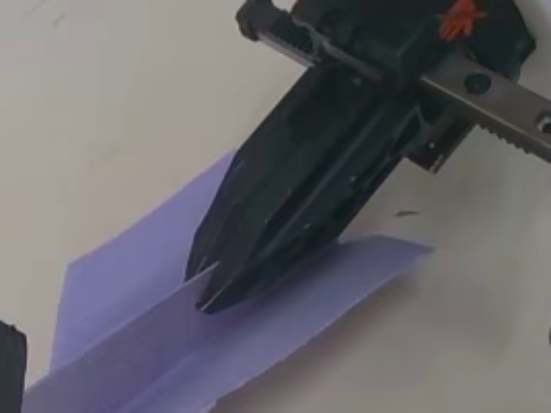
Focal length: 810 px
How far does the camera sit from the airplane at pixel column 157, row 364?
Around 20.4 cm

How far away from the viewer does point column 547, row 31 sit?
Around 19.5 cm

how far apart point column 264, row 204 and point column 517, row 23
Around 7.2 cm

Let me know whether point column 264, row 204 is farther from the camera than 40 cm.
No

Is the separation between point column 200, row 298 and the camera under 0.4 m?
Yes

